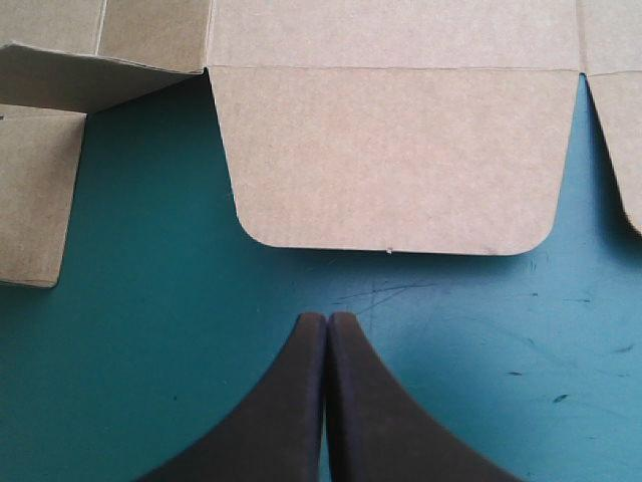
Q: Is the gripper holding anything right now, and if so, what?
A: No, it doesn't appear to hold anything.
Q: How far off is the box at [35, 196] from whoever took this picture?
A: Depth: 0.287 meters.
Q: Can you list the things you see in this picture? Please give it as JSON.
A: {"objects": ["unfolded brown cardboard with flaps", "dark teal surface with scuff marks", "dark gripper fingers"]}
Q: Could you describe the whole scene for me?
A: A piece of brown cardboard with several flaps, like an opened-out box, lies across the top of the view on a dark teal surface. The surface has some dark scuffs and marks, mostly toward the right. Two dark, pointed gripper fingers reach in from the bottom, close together.
